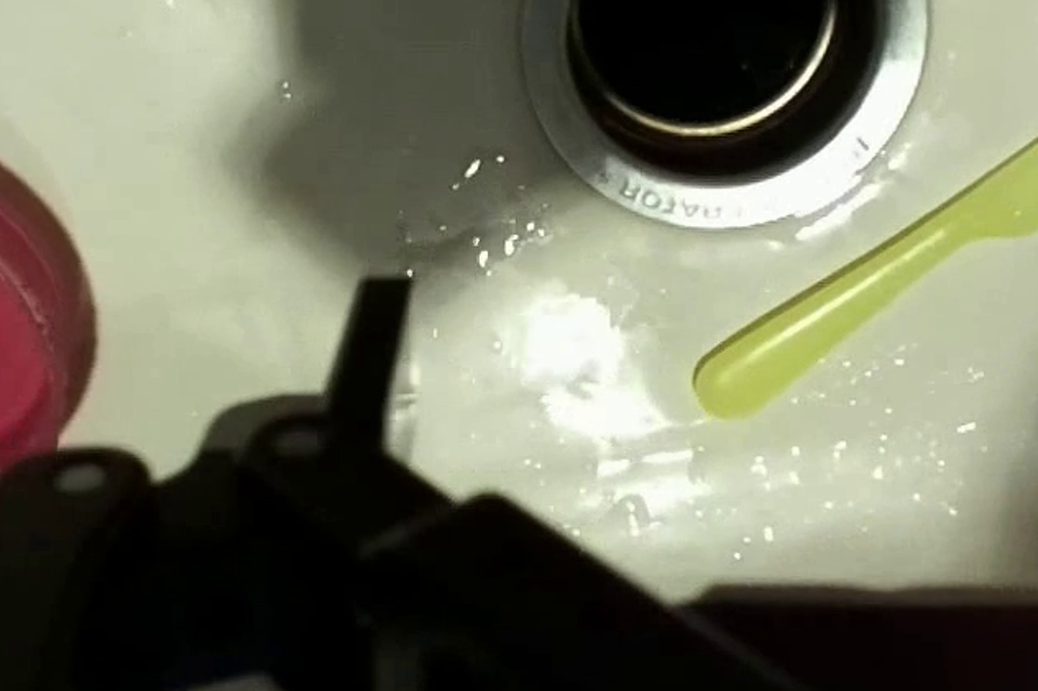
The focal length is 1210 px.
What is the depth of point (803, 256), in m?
0.358
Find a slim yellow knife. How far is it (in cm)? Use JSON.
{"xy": [1022, 194], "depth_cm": 34.9}
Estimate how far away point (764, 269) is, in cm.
35.9
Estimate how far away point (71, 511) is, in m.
0.103
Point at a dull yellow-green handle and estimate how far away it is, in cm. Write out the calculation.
Location: (774, 350)
Edges: (700, 403), (957, 223)
Size in pixels = sqrt((957 - 700)^2 + (403 - 223)^2) = 314 px
Real size ≈ 9.3 cm
Distance from the camera = focal length * real size / size in pixels = 1210 * 9.3 / 314 = 35.8 cm
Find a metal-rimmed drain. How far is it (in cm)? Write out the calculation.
Location: (723, 10)
Edges: (523, 27), (927, 27)
Size in pixels = 927 - 523 = 404 px
Real size ≈ 11.3 cm
Distance from the camera = focal length * real size / size in pixels = 1210 * 11.3 / 404 = 33.8 cm
